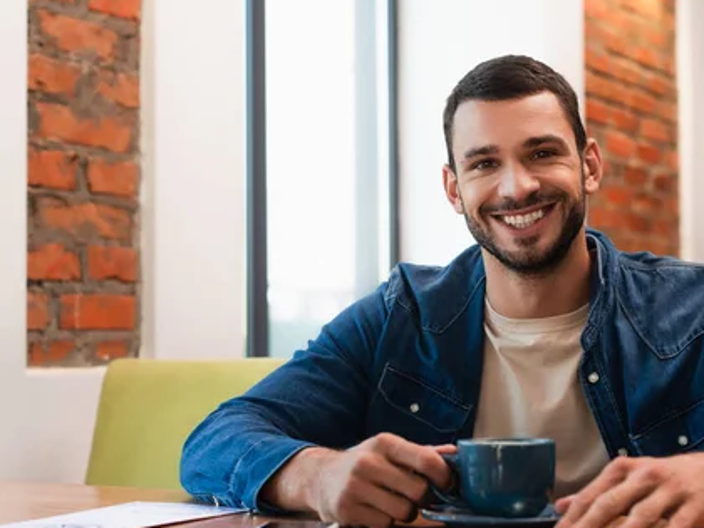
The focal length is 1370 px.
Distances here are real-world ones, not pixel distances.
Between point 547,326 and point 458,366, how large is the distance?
13cm

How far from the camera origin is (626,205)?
14.4 ft

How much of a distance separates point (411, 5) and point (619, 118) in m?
0.83

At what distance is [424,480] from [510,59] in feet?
2.47

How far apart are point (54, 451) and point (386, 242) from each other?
67.2 inches

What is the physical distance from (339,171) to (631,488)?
8.76ft

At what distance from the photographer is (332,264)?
3.72m

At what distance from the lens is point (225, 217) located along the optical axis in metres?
2.80

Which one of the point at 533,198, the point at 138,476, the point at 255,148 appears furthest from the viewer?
the point at 255,148

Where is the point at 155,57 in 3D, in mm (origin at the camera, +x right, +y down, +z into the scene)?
(-378, -397, 2651)

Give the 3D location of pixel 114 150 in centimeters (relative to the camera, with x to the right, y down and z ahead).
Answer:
(-44, -21, 258)

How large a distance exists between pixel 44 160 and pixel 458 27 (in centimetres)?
180

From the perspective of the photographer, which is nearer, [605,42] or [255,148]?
[255,148]

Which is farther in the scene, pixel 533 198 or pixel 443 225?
pixel 443 225

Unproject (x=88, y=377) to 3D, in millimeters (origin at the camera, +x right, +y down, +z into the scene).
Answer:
(-475, 205, 2482)

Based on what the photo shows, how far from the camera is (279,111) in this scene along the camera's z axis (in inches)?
139

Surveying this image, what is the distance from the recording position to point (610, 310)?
5.75 feet

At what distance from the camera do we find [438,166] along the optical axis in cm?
392

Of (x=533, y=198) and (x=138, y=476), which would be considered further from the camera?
(x=138, y=476)

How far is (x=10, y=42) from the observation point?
2.36m

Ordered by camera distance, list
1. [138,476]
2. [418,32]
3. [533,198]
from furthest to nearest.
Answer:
[418,32]
[138,476]
[533,198]

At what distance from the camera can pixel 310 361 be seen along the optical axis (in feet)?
6.06

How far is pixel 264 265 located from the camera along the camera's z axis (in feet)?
11.0
